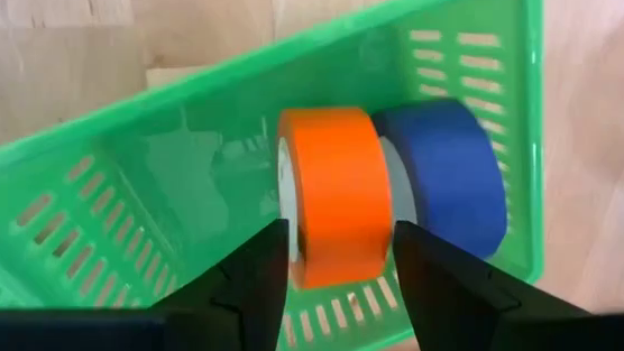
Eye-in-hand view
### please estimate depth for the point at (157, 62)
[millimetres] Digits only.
127

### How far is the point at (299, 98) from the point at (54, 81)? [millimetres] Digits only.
85

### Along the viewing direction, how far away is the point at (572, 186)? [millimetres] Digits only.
195

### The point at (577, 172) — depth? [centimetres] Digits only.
19.1

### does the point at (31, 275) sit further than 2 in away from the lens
yes

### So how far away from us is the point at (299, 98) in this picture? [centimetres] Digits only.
14.1

